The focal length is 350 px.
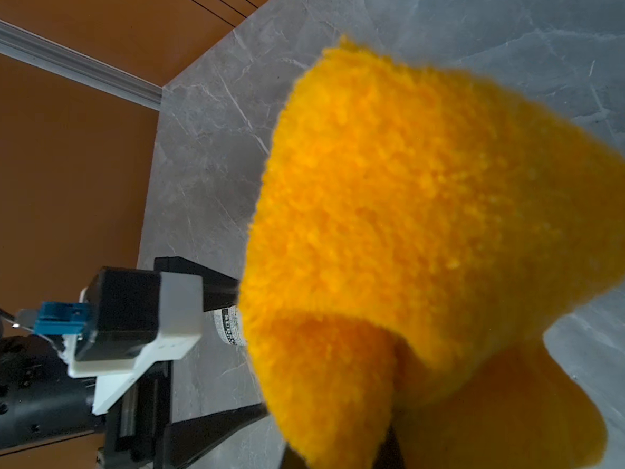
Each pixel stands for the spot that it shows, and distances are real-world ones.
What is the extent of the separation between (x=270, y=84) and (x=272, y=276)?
523mm

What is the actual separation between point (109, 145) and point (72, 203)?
5.52 inches

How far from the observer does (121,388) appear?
8.60 inches

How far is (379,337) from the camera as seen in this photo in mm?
66

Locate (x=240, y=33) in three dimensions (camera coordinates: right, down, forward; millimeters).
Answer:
(-129, -342, 628)

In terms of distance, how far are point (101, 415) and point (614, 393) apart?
12.39 inches

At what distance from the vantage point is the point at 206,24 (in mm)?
669

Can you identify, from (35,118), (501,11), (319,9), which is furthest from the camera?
(35,118)

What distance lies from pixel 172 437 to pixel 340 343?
207mm

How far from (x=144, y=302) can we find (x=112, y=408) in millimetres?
92

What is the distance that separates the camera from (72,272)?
779 mm

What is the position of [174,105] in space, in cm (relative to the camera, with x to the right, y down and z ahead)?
(-30.5, -27.1, 80.2)

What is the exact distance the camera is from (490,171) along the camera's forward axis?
54 mm

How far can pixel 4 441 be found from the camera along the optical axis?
234mm

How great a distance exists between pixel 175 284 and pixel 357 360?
0.15 metres

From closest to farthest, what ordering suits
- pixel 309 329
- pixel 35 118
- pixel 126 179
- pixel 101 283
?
1. pixel 309 329
2. pixel 101 283
3. pixel 35 118
4. pixel 126 179

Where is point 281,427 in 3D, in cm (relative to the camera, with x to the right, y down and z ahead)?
(-0.5, 3.2, 6.9)

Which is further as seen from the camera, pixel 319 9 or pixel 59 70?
pixel 59 70

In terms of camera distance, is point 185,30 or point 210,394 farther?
point 185,30

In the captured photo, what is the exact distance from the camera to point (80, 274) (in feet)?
2.58

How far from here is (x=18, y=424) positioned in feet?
0.76

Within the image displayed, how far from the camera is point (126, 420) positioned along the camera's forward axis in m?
0.23

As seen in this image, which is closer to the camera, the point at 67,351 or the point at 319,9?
the point at 67,351
